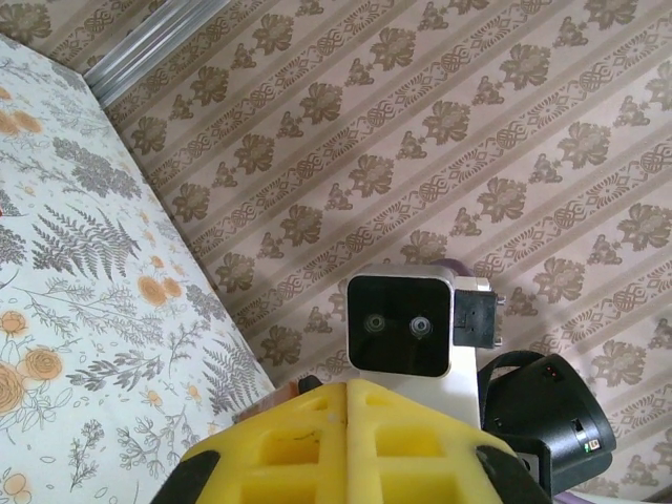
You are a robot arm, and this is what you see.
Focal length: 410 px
The distance between the lens and pixel (357, 460) is 6.1 centimeters.
Seen from the camera, pixel (222, 188) lies at a depth of 67.3 centimeters.
Checking pixel (541, 34) against pixel (159, 393), the farther from the camera turns out to be pixel (541, 34).
In this image, the depth of pixel (608, 166) is roughly 57.1 centimeters.
Pixel (398, 113) is at a depth of 62.1 centimeters.
Between pixel (541, 34) and pixel (159, 393), the distance is 67.7 centimeters.
From the viewpoint of this photo, pixel (45, 233) is 39.2 centimeters away.
